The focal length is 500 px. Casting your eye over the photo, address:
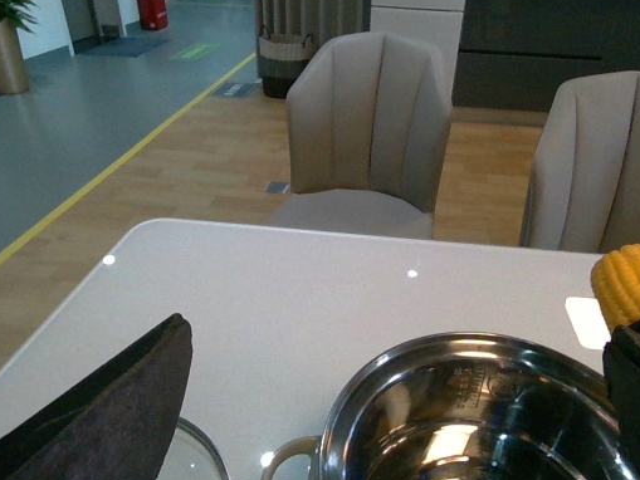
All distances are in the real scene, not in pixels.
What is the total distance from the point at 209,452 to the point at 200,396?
0.075m

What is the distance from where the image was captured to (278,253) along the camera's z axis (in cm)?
76.9

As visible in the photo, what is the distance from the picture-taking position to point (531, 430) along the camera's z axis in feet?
1.293

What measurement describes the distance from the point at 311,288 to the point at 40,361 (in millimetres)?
331

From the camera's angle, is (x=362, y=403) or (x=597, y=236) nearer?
(x=362, y=403)

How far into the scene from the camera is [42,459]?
65mm

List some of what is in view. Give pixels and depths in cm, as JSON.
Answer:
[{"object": "table", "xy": [301, 298], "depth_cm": 68.0}, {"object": "chairs", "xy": [369, 122], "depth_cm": 148.7}, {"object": "pot", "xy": [477, 382], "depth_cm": 39.4}]

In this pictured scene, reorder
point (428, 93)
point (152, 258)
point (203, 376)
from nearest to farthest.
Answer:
1. point (203, 376)
2. point (152, 258)
3. point (428, 93)

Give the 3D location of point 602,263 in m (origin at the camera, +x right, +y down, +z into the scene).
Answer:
(0.169, 0.014, 0.290)

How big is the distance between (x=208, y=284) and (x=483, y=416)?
1.402ft

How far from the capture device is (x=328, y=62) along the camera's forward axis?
4.677ft

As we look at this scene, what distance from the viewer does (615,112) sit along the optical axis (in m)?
1.069

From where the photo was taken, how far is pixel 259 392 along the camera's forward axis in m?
0.542

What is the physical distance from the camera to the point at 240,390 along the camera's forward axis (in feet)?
1.793

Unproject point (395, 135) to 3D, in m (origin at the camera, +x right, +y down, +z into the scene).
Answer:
(0.221, -0.307, 1.455)

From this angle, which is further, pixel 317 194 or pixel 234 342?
pixel 317 194

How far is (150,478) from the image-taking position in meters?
0.089

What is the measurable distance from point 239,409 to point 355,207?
3.314 feet
